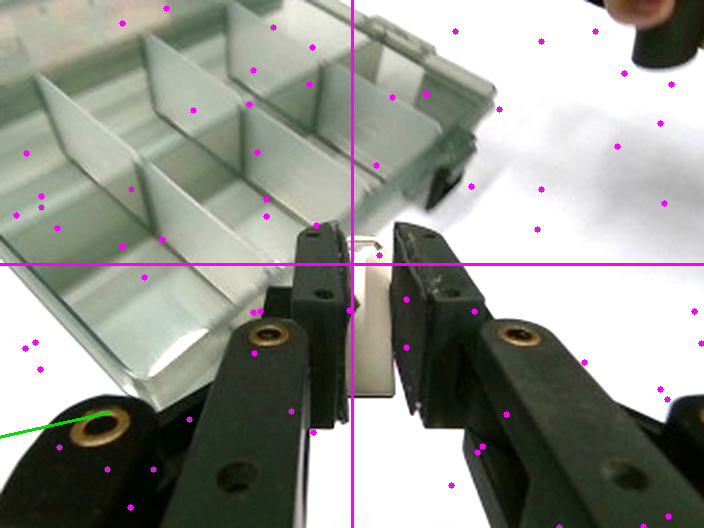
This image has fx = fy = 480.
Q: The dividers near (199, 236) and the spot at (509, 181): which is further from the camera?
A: the spot at (509, 181)
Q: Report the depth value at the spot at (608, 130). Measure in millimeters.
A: 296 mm
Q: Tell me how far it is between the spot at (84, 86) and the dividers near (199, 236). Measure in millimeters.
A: 94 mm
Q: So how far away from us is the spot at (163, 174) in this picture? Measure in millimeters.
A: 155 mm
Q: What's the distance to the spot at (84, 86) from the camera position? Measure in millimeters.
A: 195 mm
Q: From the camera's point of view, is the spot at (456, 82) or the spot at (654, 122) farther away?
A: the spot at (654, 122)
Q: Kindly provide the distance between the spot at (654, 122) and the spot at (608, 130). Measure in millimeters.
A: 41 mm
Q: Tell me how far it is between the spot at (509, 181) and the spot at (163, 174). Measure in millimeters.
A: 174 mm
